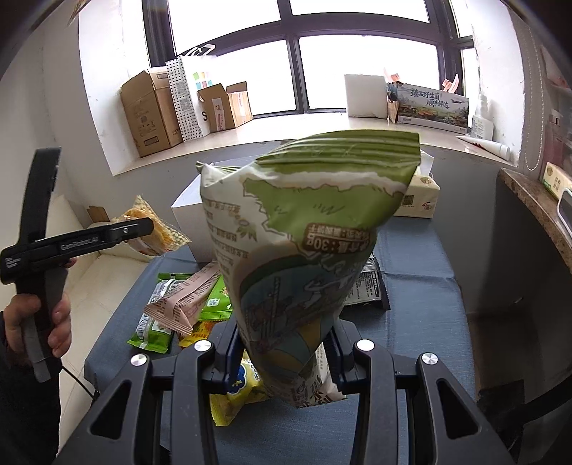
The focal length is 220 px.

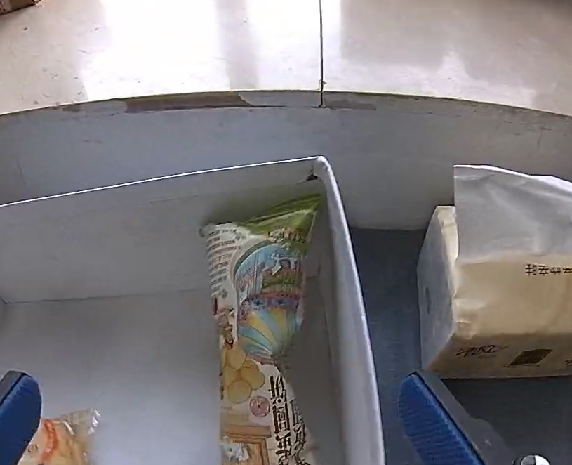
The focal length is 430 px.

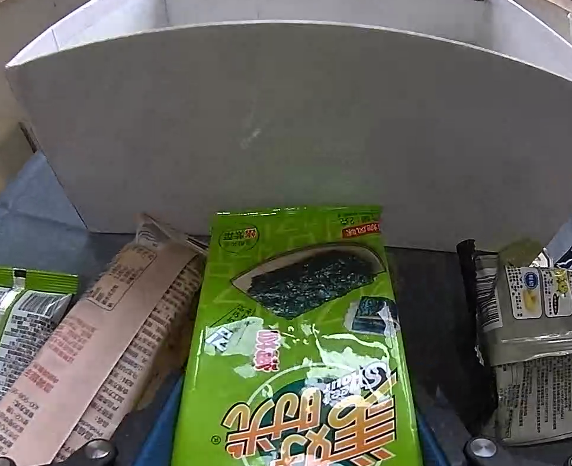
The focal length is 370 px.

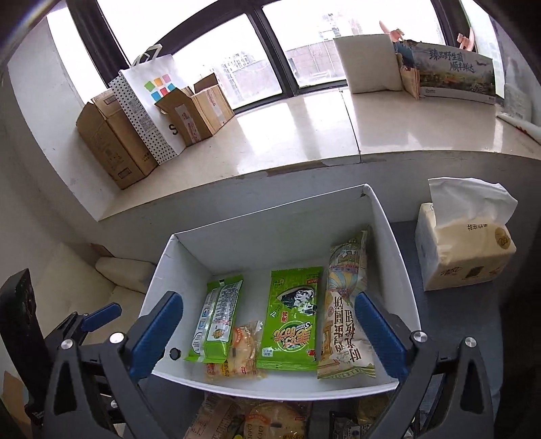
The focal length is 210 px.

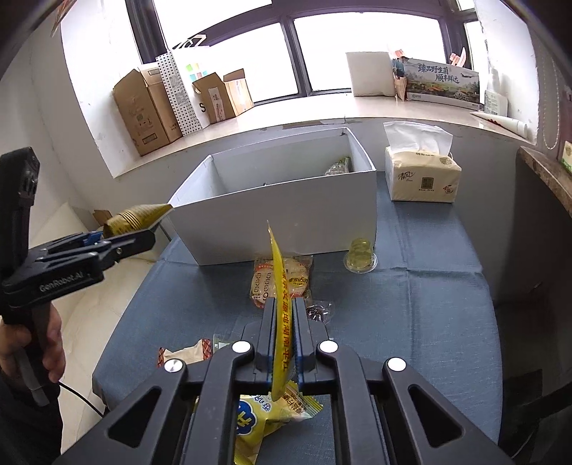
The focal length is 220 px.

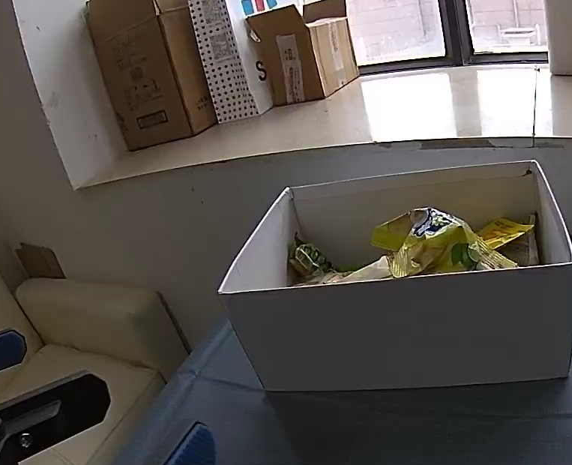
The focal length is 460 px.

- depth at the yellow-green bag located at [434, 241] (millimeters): 330
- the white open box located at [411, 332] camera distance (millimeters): 341
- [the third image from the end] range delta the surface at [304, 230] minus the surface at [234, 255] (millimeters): -52
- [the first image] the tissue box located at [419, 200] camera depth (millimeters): 364
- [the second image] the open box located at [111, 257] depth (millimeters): 284
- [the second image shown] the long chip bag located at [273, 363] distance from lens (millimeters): 232
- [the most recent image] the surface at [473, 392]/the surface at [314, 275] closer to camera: surface at [473, 392]
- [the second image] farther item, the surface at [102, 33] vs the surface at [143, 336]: surface at [102, 33]
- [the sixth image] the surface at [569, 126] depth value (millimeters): 483
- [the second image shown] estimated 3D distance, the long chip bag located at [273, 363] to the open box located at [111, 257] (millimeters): 138
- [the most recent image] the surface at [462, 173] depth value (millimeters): 467
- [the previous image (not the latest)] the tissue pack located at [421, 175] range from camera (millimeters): 301
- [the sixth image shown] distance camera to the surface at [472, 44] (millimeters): 957
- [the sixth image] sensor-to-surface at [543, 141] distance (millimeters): 470
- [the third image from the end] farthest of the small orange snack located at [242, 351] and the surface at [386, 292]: small orange snack located at [242, 351]
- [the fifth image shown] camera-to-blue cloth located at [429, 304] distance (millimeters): 211
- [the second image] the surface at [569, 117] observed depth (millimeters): 256
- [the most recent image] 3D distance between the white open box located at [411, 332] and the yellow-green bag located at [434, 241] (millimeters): 73
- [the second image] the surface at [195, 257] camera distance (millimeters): 291
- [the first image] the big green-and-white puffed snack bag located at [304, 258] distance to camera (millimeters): 54
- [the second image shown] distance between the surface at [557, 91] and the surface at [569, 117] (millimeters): 33
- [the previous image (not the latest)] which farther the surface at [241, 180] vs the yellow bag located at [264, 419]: surface at [241, 180]
